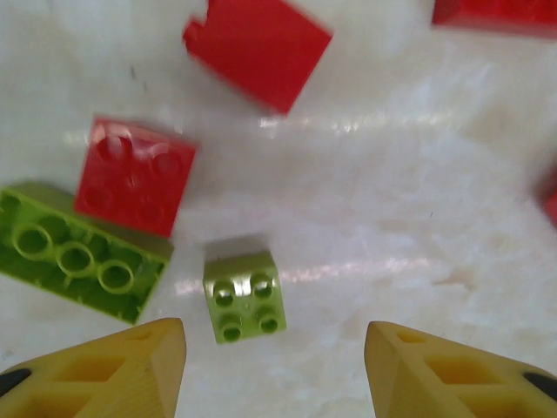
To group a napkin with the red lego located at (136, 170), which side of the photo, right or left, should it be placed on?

Left.

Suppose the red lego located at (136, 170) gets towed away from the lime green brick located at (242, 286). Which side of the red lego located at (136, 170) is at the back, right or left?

Right.

